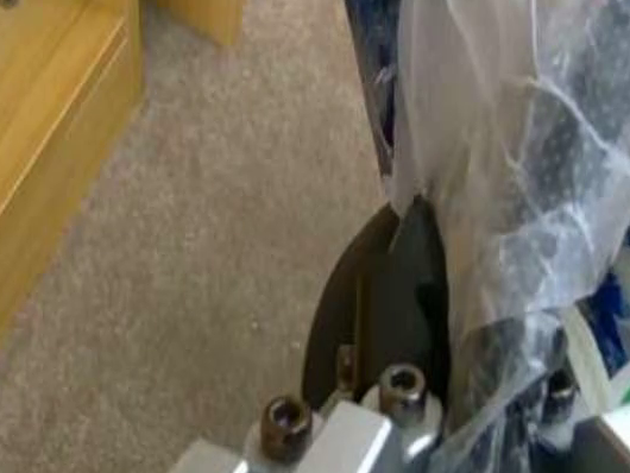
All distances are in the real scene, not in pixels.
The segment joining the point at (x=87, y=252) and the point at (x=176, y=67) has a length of 16 centimeters.
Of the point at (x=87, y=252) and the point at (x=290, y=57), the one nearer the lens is the point at (x=87, y=252).
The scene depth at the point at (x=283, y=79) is 56 centimeters.
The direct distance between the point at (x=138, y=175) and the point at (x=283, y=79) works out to 15 centimeters.
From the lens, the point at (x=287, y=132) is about 54 centimeters away.
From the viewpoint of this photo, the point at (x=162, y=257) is 47 centimeters away.
